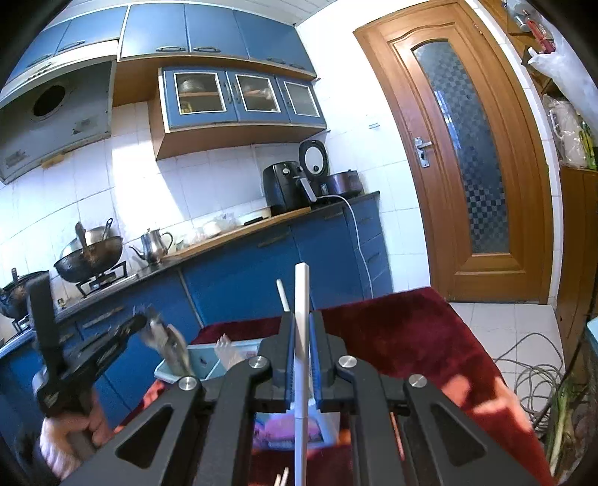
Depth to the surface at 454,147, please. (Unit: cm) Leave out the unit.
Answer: 92.1
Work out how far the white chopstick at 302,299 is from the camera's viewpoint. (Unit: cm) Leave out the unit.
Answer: 12.8
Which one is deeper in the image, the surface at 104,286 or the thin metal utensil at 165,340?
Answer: surface at 104,286
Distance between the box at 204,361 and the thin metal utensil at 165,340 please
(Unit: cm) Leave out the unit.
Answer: 5.6
